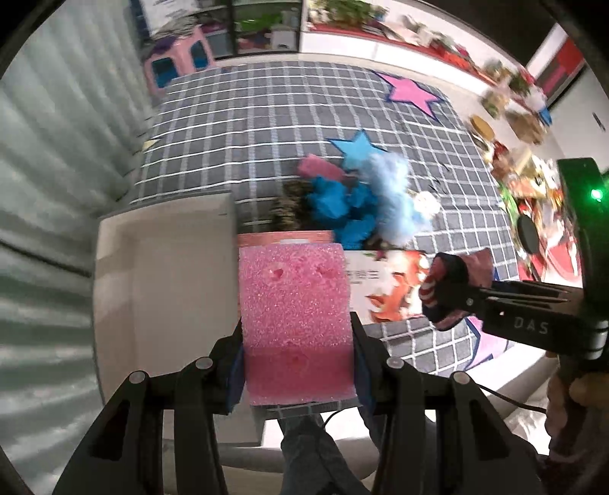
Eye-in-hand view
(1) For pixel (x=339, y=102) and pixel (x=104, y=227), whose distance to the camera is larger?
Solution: pixel (x=339, y=102)
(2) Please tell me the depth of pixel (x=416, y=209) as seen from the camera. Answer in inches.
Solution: 10.9 inches
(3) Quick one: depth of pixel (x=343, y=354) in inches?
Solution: 3.6 inches
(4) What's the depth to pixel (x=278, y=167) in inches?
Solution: 14.6 inches
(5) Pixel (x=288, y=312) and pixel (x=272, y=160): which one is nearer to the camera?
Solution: pixel (x=288, y=312)
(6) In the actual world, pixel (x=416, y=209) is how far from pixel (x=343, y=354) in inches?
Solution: 9.9 inches
